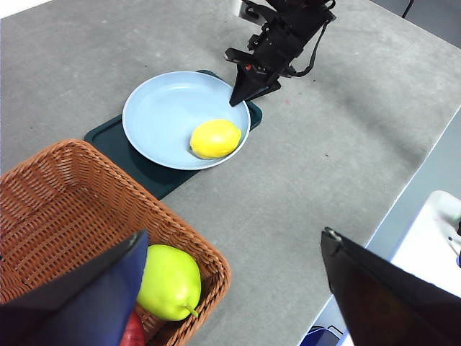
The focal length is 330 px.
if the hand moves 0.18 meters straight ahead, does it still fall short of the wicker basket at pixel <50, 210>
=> Yes.
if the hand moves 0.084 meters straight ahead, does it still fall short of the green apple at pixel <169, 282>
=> Yes.
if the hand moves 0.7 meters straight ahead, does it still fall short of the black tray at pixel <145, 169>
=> No.
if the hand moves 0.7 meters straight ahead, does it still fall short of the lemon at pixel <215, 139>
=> No.
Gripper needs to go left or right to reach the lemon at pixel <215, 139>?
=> Left, that's it.
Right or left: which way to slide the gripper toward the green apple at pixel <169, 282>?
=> For the green apple at pixel <169, 282>, it's left.
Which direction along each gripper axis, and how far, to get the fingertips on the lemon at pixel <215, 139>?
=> The TCP reaches the lemon at pixel <215, 139> after a tool-frame translation of 0.030 meters to the left, 0.051 meters down and 0.358 meters forward.
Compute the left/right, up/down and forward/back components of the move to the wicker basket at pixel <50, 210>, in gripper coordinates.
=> The gripper should go 0.247 meters to the left, 0.127 meters down and 0.278 meters forward.
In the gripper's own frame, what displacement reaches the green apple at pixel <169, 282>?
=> Using the gripper's own axes, the move from the fingertips to the green apple at pixel <169, 282> is 0.067 meters to the left, 0.148 meters down and 0.158 meters forward.
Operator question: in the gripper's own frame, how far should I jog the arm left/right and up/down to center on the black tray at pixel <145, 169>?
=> To line the gripper up with the black tray at pixel <145, 169> in its own frame, it should move 0.138 meters to the left and 0.097 meters down.
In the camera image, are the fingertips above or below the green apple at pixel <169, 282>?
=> In the camera image, the fingertips are above the green apple at pixel <169, 282>.
